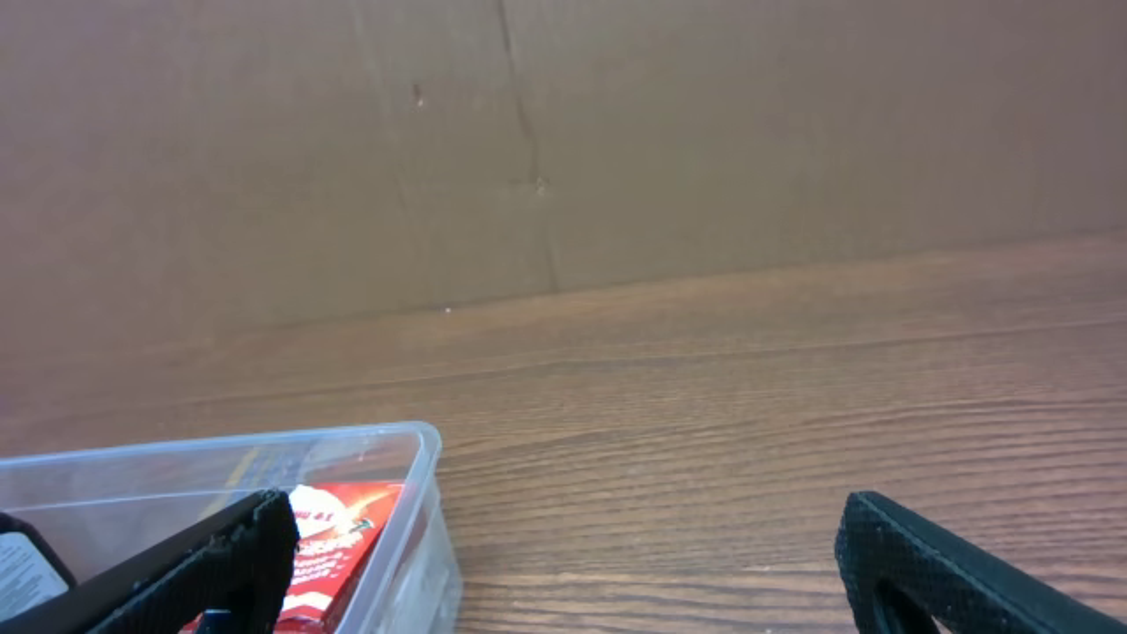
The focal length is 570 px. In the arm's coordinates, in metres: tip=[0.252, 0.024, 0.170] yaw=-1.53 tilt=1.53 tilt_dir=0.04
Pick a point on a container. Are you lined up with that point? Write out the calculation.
Container: at (108, 501)
Going straight down, the gripper lands: below the image
Offset right in the image ≈ -0.290 m
Offset up in the image ≈ 0.176 m
Image right, in the arm's axes = (cos(yaw), sin(yaw)) = (cos(-1.53), sin(-1.53)) = (0.041, -0.999)
Image up, in the arm's axes = (-sin(yaw), cos(yaw)) = (0.999, 0.041)
Move = offset right · image right + offset up · image up = -0.290 · (0.041, -0.999) + 0.176 · (0.999, 0.041) = (0.164, 0.297) m
New position = tip + move = (0.252, 0.024) + (0.164, 0.297) = (0.416, 0.321) m
Length of the move = √(0.164² + 0.297²) = 0.339 m
Lined up (within 0.02 m)? 0.339 ≥ 0.02, so no
